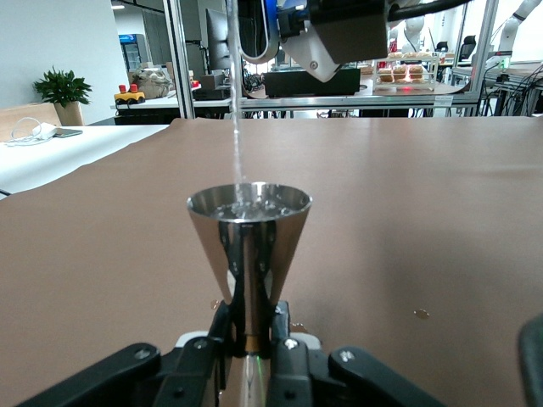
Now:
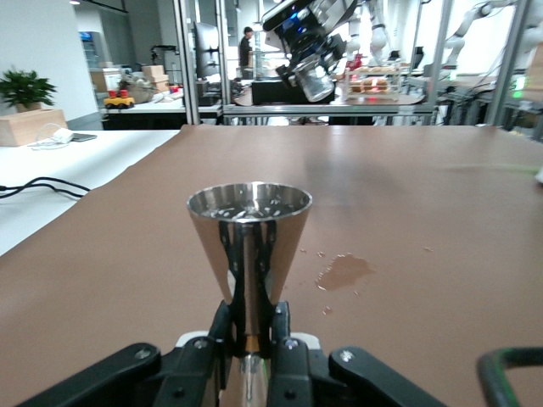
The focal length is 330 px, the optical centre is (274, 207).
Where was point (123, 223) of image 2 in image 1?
[11, 241]
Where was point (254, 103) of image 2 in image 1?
[268, 96]
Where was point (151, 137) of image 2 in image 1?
[136, 132]
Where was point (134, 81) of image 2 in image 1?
[147, 76]
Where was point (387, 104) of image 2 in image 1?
[422, 94]
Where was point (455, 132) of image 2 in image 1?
[502, 124]
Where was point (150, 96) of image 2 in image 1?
[164, 91]
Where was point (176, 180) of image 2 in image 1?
[122, 182]
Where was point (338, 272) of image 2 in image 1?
hidden
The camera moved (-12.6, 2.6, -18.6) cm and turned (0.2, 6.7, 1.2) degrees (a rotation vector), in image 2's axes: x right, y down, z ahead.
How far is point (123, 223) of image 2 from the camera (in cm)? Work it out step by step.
Same point in image 1: (11, 241)
Lens distortion: small
With the camera's turn undone = (11, 241) rotated by (-0.2, -6.7, -1.2) degrees = (-58, 253)
Parallax in x = -58 − 123 = -181 px
Pixels from centre = -58 − 274 = -332 px
Depth = (focal length × move right − pixels from centre × move ahead) / parallax = (330 × (-12.6) − (-332) × (-18.6)) / (-181) = (-4158 − 6175.2) / (-181) = -10333.2 / (-181) = 57.1 cm
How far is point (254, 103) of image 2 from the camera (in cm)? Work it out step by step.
Same point in image 1: (268, 96)
Lens distortion: small
With the camera's turn undone = (268, 96) rotated by (-0.2, -6.7, -1.2) degrees = (227, 97)
Parallax in x = 227 − 254 = -27 px
Pixels from centre = 227 − 274 = -47 px
Depth = (focal length × move right − pixels from centre × move ahead) / parallax = (330 × (-12.6) − (-47) × (-18.6)) / (-27) = (-4158 − 874.2) / (-27) = -5032.2 / (-27) = 186.4 cm
